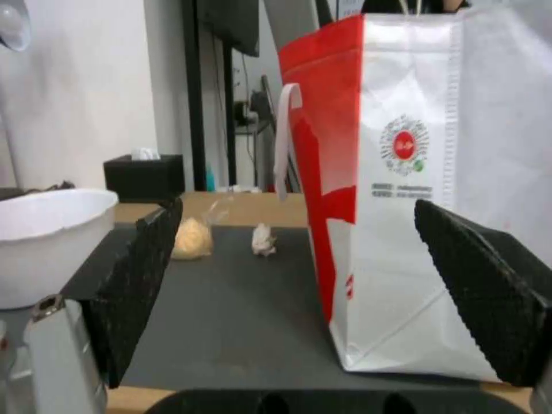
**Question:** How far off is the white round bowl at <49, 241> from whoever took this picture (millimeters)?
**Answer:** 398 millimeters

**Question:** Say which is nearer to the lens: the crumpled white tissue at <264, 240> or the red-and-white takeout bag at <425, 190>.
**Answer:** the red-and-white takeout bag

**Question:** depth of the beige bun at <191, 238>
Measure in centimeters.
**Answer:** 53.2 centimeters

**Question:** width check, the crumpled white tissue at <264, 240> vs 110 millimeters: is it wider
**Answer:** no

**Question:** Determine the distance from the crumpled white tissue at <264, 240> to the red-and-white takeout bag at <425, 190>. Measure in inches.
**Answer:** 12.7 inches

